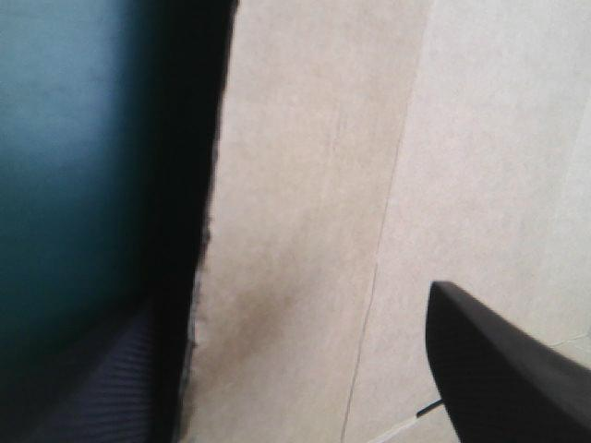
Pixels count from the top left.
Checking: how far is point (137, 420) from my camera right now? I need it in cm.
9.9
Checking: how far is point (182, 185) from my camera right now? I need it in cm.
12.1
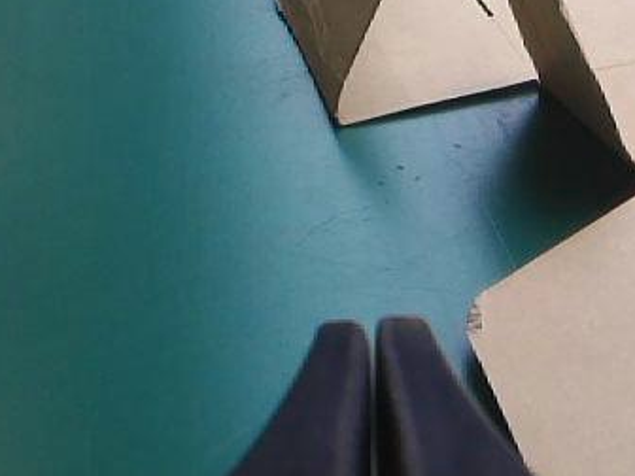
Checking: how far is point (594, 59) from my camera right now? I need it in cm.
45.6
Checking: how far is point (346, 352) from my camera right now? I need it in cm.
10.7
